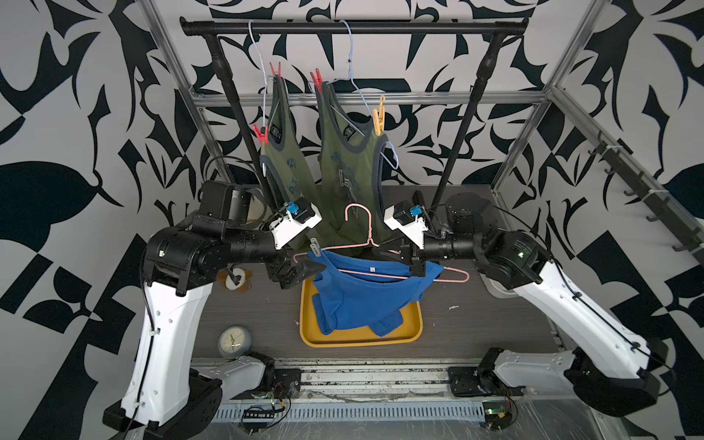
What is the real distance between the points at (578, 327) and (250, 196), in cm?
52.8
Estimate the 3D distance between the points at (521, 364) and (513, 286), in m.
0.265
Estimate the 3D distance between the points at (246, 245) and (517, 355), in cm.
62.3
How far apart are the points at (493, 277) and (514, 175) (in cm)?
88.5
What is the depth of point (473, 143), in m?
1.117
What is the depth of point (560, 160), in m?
0.899
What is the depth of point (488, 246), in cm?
45.7
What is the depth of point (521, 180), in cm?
110.9
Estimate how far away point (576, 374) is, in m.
0.464
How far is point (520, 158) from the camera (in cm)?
111.5
